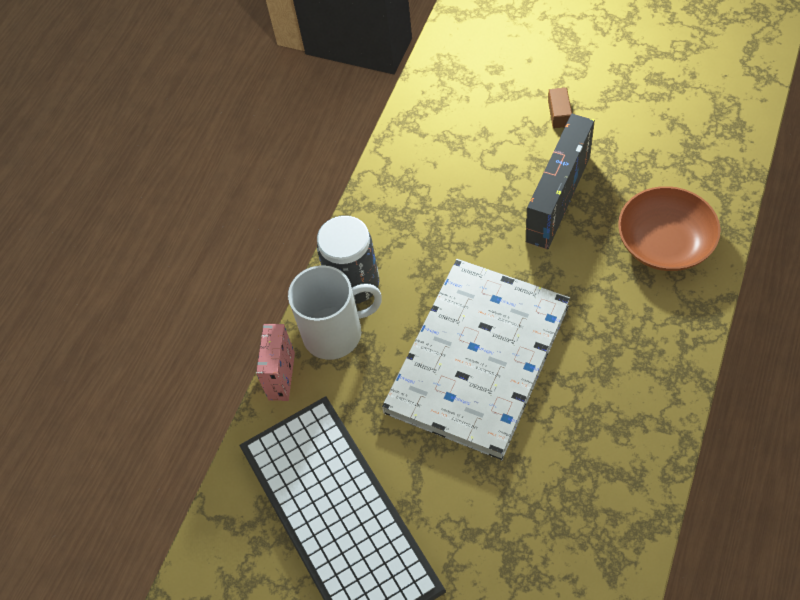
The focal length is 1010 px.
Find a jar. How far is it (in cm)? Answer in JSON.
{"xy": [349, 252], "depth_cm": 132.6}
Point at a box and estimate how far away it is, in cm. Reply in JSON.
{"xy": [275, 362], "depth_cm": 129.5}
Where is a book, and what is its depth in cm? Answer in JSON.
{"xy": [477, 358], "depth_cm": 134.1}
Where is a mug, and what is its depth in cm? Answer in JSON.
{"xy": [326, 300], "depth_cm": 140.4}
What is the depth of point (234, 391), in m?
2.232
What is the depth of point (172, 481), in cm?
213.7
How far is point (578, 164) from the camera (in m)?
1.442
